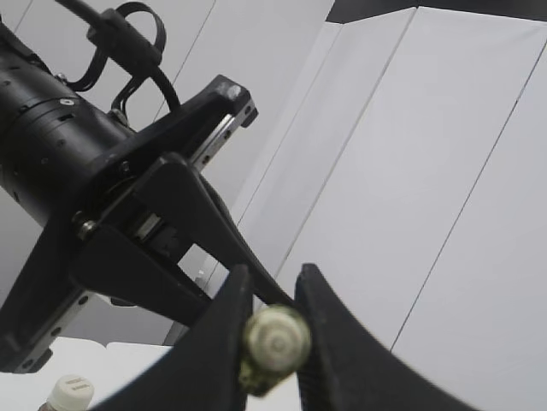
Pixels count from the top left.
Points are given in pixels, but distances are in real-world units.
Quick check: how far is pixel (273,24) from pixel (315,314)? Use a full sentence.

The direct distance between pixel (273,24) and pixel (315,314) works out to 1.66 metres.

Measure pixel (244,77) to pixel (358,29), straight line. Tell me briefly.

The 3D distance between pixel (244,77) and pixel (358,29) comes to 0.49 metres.

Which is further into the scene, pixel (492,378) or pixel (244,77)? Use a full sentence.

Of the pair pixel (492,378) and pixel (244,77), the one farther out is pixel (244,77).

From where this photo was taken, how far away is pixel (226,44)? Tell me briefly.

Along the camera's viewing axis, pixel (226,44) is 1.52 metres out.

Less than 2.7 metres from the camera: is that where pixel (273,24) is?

yes

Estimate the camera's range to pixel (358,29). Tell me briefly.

The camera's distance to pixel (358,29) comes out to 1.64 metres.

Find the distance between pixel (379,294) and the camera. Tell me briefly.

Pixel (379,294) has a depth from the camera of 1.19 metres.

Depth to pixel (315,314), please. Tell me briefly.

The distance from the camera to pixel (315,314) is 0.09 metres.

